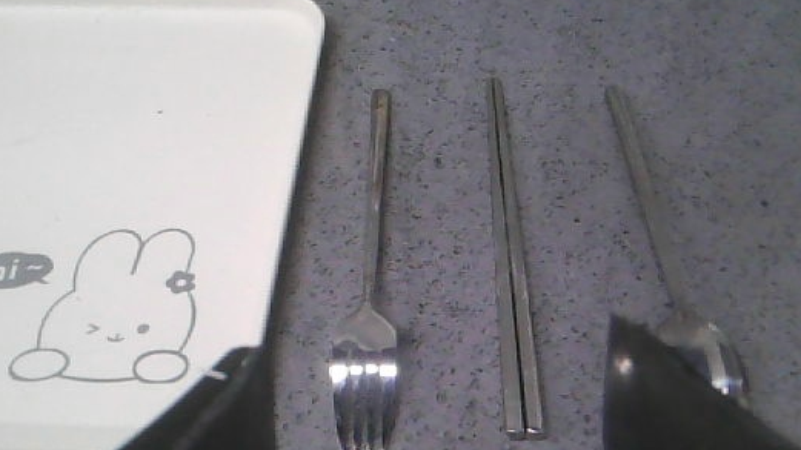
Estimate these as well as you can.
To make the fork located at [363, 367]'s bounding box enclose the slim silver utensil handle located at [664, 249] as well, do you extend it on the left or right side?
right

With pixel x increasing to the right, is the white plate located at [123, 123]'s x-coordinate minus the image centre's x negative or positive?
negative

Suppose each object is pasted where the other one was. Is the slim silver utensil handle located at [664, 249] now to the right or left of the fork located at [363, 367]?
left

